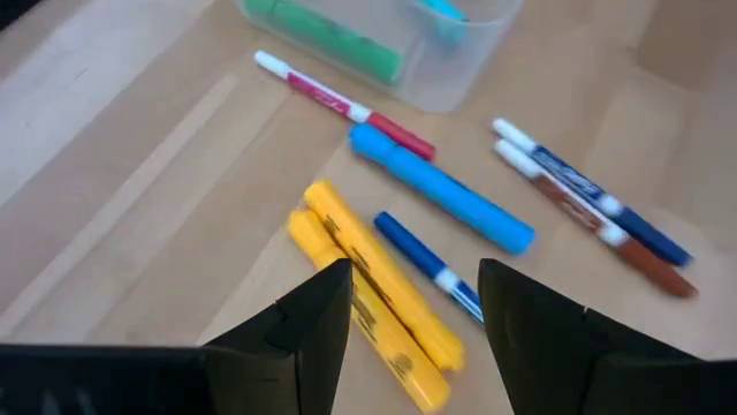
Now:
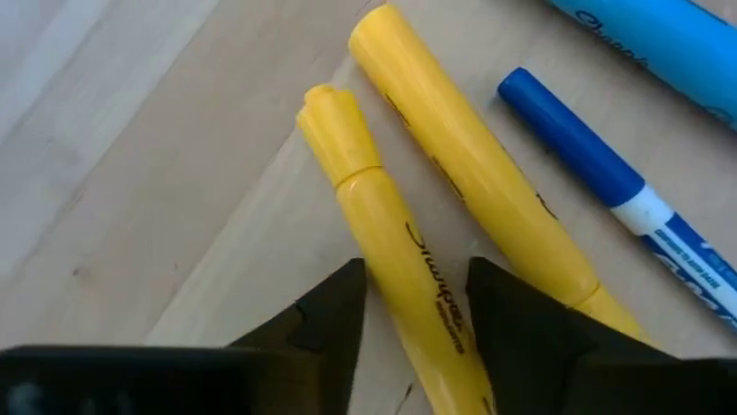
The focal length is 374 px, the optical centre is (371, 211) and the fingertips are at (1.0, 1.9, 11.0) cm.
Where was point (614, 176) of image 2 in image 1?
[432, 264]
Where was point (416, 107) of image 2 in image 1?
[340, 226]
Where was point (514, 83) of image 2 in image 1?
[381, 219]
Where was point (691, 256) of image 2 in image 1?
[469, 302]
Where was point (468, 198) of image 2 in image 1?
[371, 271]
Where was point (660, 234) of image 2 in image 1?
[455, 292]
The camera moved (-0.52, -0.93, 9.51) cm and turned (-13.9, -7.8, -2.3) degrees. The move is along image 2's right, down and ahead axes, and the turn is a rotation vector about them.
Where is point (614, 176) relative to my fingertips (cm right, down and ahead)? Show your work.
In image 1: (432, 264)
Lens distortion: small
With the camera's turn undone = (432, 264) rotated by (13.9, 7.8, 2.3) degrees = (485, 176)
Shift in x = 485 - 614 = -129 px
Pixels from centre = 485 - 371 = 114 px
Depth = (focal length * move right - pixels from centre * move ahead) / shift = (374 * (-0.52) - 114 * 9.51) / (-129) = (-194.48 - 1084.14) / (-129) = -1278.62 / (-129) = 9.9 cm
Right of the camera = (x - centre x) * depth / focal length = (614 - 371) * 9.9 / 374 = 6.4 cm
Down from the camera = (y - centre y) * depth / focal length = (176 - 211) * 9.9 / 374 = -0.9 cm
From the fingertips = (right, down, depth) - fingertips = (6.4, -0.9, 9.9) - (1.0, 1.9, 11.0) = (5.4, -2.8, -1.1) cm
If I closed now, would that point be between the fingertips? no
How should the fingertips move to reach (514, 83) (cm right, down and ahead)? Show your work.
In image 1: (381, 219)
Lens distortion: small
With the camera's turn undone = (381, 219) rotated by (13.9, 7.8, 2.3) degrees = (435, 128)
Shift in x = 435 - 514 = -79 px
Pixels from centre = 435 - 371 = 64 px
Depth = (focal length * move right - pixels from centre * move ahead) / shift = (374 * (-0.52) - 64 * 9.51) / (-79) = (-194.48 - 608.64) / (-79) = -803.12 / (-79) = 10.2 cm
Right of the camera = (x - centre x) * depth / focal length = (514 - 371) * 10.2 / 374 = 3.9 cm
Down from the camera = (y - centre y) * depth / focal length = (83 - 211) * 10.2 / 374 = -3.5 cm
From the fingertips = (right, down, depth) - fingertips = (3.9, -3.5, 10.2) - (1.0, 1.9, 11.0) = (2.9, -5.4, -0.8) cm
If I closed now, would that point be between the fingertips? no
